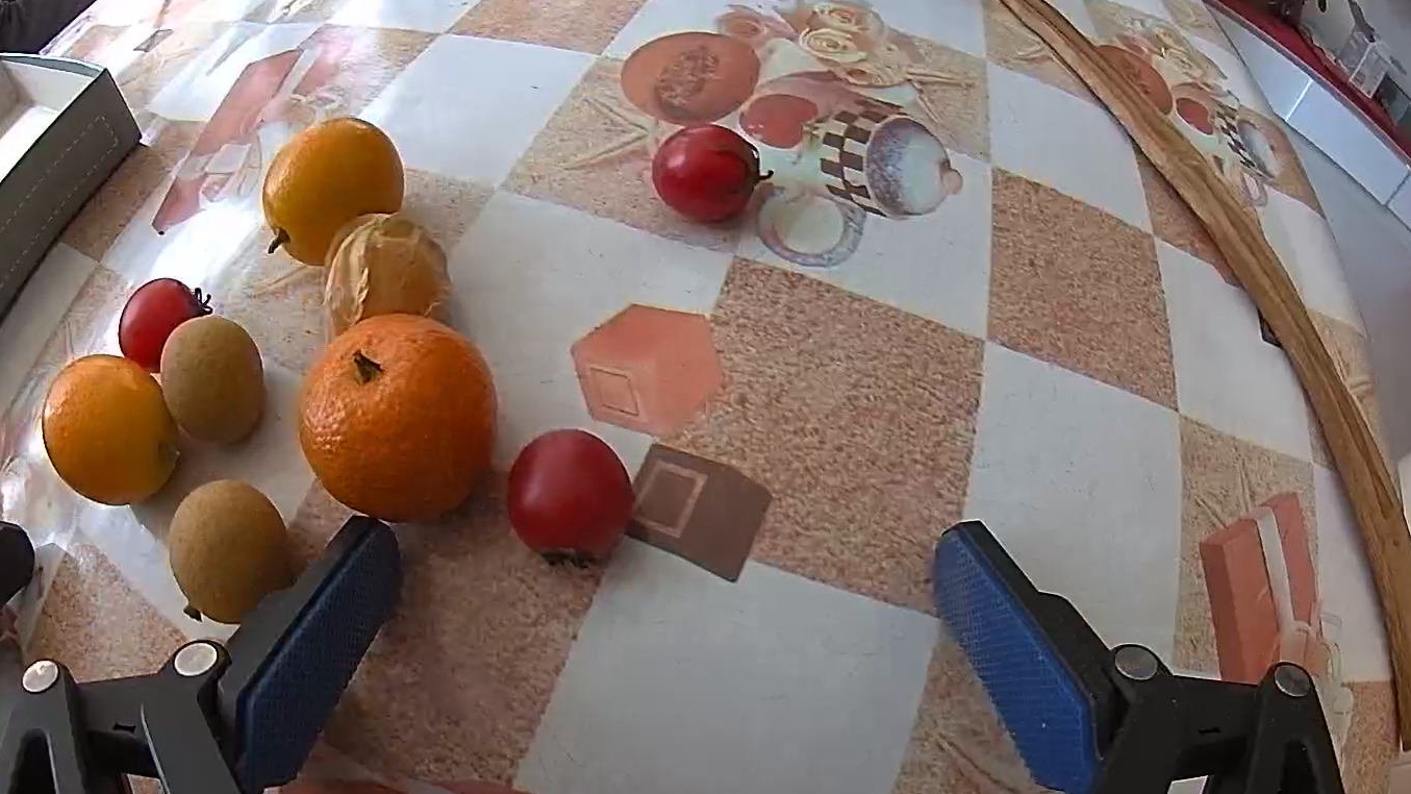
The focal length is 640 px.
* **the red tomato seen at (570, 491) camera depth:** 10.1cm.
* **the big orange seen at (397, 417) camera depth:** 9.6cm.
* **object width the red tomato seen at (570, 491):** 2.2cm.
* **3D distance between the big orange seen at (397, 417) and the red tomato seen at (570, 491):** 3.0cm.
